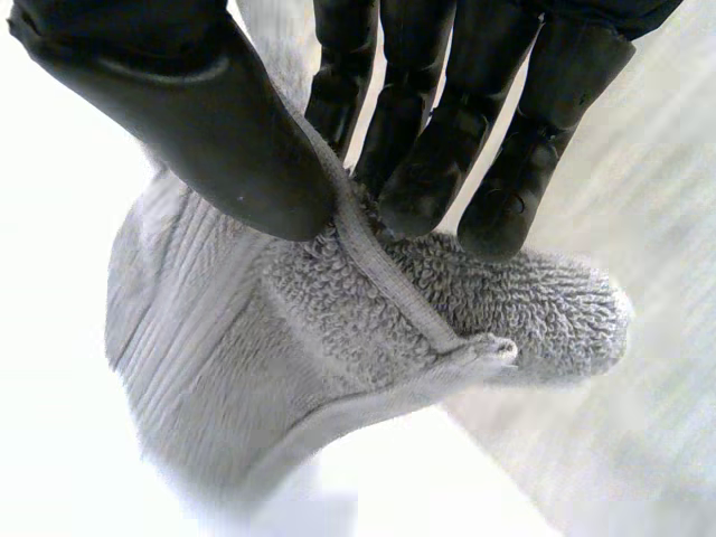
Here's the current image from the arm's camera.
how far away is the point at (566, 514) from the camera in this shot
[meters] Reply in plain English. I'd say 0.540 m.
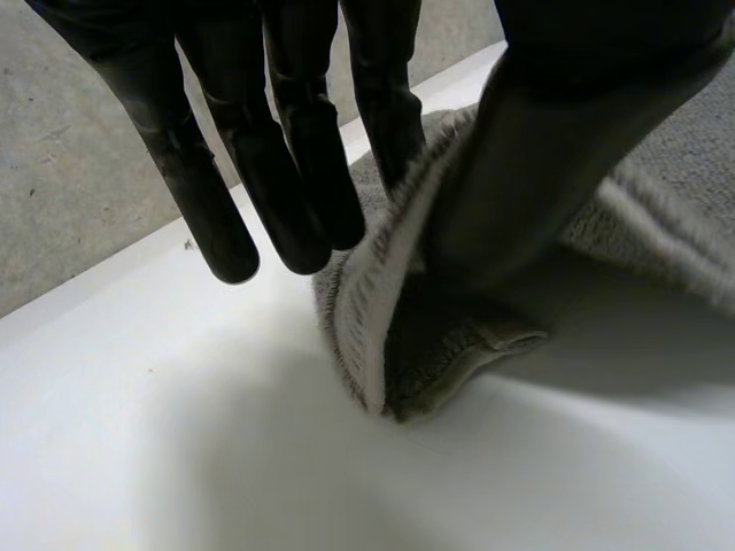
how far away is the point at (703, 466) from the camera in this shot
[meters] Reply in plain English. I'd say 0.180 m.
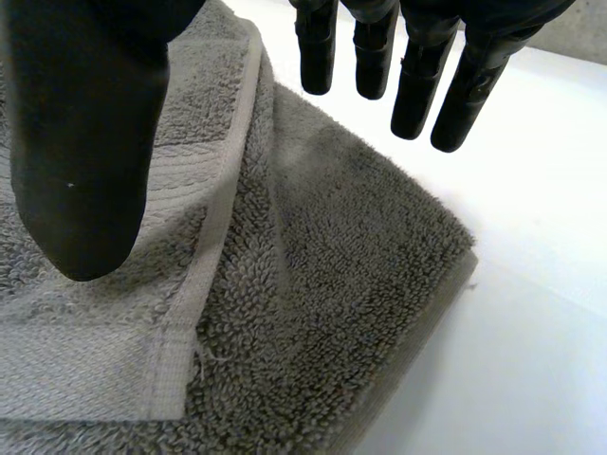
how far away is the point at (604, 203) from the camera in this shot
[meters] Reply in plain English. I'd say 0.314 m.
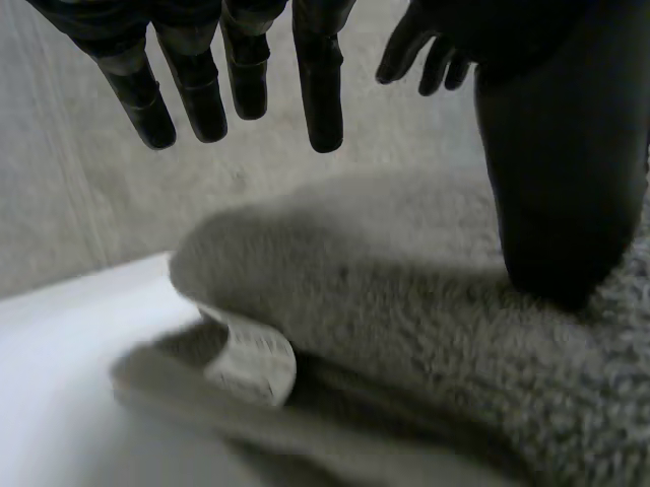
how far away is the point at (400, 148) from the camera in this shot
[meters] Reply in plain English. I'd say 0.747 m.
